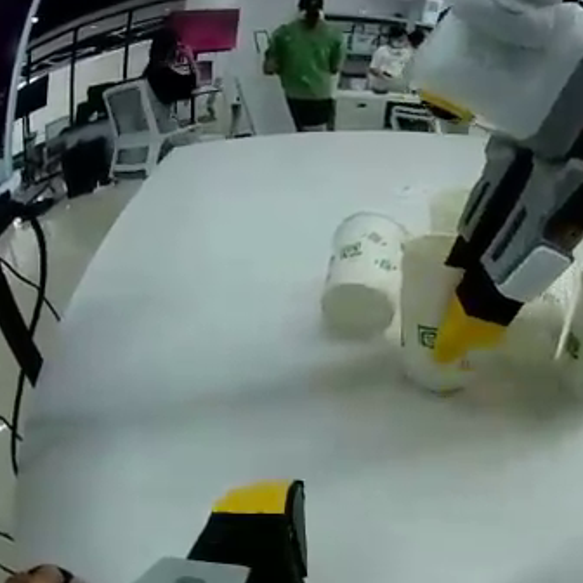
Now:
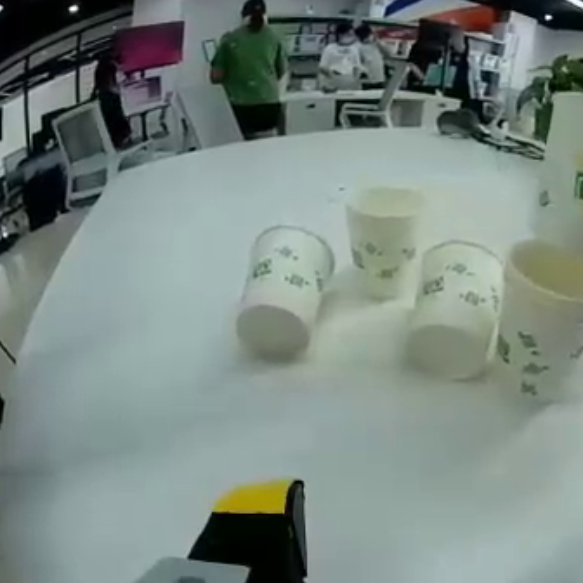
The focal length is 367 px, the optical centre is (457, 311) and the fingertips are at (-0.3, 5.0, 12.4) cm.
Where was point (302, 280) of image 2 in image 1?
[391, 264]
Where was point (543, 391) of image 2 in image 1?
out of view
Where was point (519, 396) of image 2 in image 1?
[581, 391]
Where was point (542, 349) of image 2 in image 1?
out of view
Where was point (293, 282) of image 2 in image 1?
[383, 266]
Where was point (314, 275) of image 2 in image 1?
[399, 261]
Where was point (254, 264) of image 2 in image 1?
[340, 246]
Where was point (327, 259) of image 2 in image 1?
[409, 248]
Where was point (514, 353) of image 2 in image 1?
out of view
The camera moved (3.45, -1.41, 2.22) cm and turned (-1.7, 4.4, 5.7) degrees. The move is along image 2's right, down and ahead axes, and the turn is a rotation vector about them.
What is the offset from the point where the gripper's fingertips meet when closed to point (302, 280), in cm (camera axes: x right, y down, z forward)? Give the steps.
Same point in image 1: (391, 264)
Lens distortion: too large to triangulate
Depth ~ 23.8 cm
Right of the camera ~ -10.8 cm
Down from the camera ~ -2.1 cm
Offset = (right, down, depth) - fingertips = (-10.8, -2.1, 23.8) - (-0.3, 5.0, 12.4) = (-10.5, -7.1, 11.4) cm
Between the fingers? no
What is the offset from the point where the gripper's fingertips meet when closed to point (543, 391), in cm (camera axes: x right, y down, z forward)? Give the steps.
Same point in image 1: out of view, so can't triangulate
Depth ~ 23.3 cm
Right of the camera ~ 5.7 cm
Down from the camera ~ 5.3 cm
Offset = (right, down, depth) - fingertips = (5.7, 5.3, 23.3) - (-0.3, 5.0, 12.4) = (6.0, 0.3, 10.9) cm
Between the fingers? no
